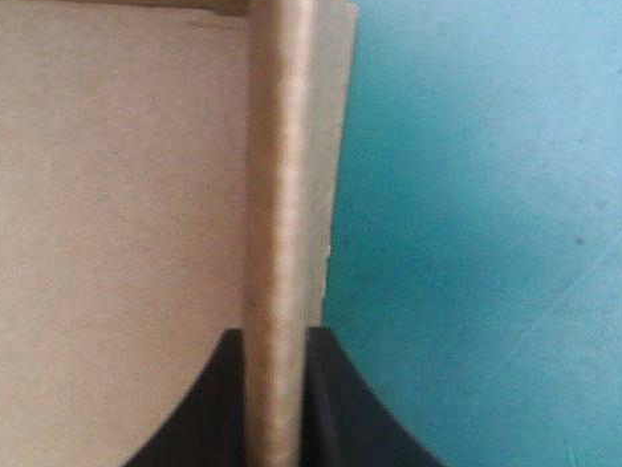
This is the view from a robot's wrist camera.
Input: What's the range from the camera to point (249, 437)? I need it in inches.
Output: 3.6 inches.
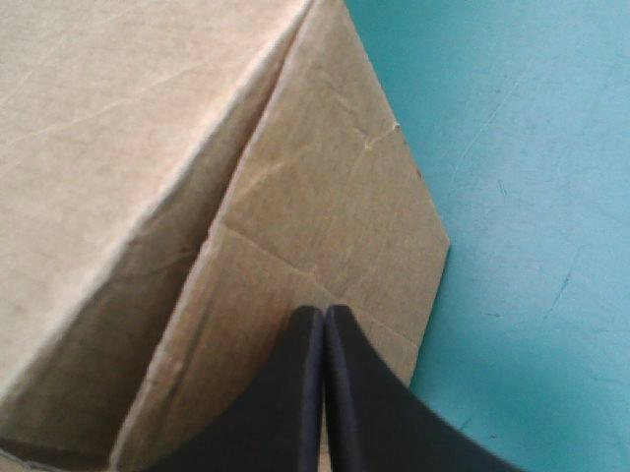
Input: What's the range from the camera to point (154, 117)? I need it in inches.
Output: 3.7 inches.
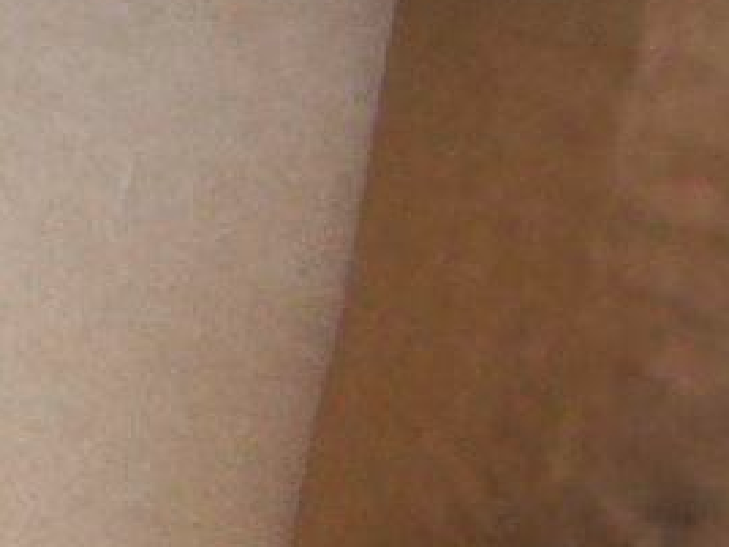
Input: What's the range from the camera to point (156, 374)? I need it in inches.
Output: 6.9 inches.
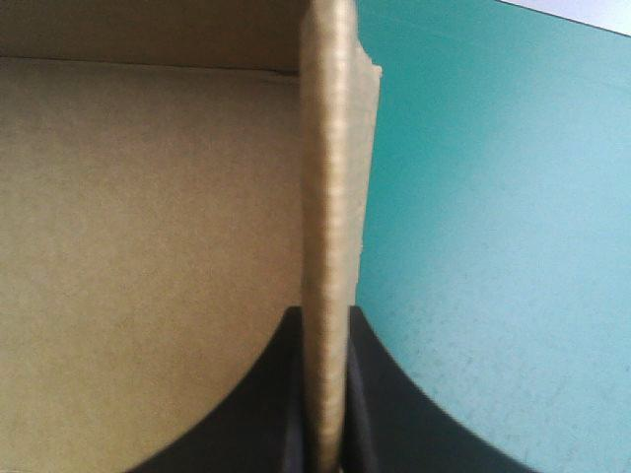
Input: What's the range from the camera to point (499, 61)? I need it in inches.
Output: 16.2 inches.
